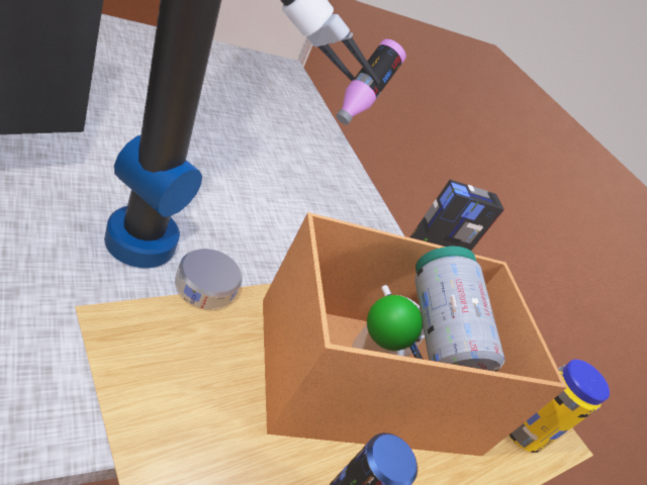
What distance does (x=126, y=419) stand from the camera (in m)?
0.564

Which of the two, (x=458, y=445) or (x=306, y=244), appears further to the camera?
(x=458, y=445)

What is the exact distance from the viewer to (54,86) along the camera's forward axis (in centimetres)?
65.6

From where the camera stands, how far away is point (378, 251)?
2.327 feet

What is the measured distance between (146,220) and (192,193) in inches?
2.66

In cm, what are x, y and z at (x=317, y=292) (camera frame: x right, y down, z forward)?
(-0.6, 5.2, 56.4)

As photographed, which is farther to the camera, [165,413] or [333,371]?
[165,413]

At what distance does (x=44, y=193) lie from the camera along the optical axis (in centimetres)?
74.3

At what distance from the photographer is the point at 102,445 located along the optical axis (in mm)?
539

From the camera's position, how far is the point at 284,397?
58.8 centimetres

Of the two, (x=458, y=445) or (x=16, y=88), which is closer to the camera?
(x=16, y=88)

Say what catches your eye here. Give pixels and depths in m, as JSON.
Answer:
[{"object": "ball", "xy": [394, 322], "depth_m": 0.621}, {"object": "can", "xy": [208, 279], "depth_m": 0.700}, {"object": "jar", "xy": [564, 407], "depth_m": 0.689}]

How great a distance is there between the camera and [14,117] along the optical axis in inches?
25.79

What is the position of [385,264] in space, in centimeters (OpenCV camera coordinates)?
(8.3, 2.9, 72.8)

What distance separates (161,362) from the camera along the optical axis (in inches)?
24.72

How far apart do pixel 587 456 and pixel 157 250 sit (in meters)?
0.683

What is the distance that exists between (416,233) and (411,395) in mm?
371

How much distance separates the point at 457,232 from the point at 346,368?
41.0cm
